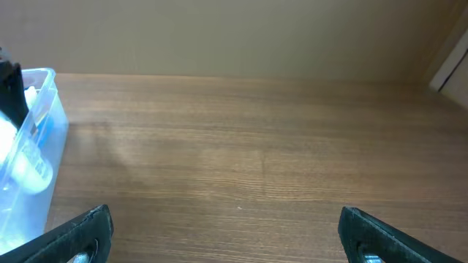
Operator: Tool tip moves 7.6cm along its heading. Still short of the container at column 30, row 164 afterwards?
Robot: yes
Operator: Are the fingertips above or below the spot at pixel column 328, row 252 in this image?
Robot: In the image, the fingertips are above the spot at pixel column 328, row 252.
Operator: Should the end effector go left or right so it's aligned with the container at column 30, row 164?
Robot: Relative to the gripper, the container at column 30, row 164 is on the left.
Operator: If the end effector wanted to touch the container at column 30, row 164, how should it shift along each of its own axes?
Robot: Measured from the fingertips in the gripper's frame, the container at column 30, row 164 lies 21.6cm to the left, 6.6cm down and 13.9cm forward.
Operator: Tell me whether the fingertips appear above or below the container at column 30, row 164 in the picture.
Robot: In the picture, the fingertips are below the container at column 30, row 164.
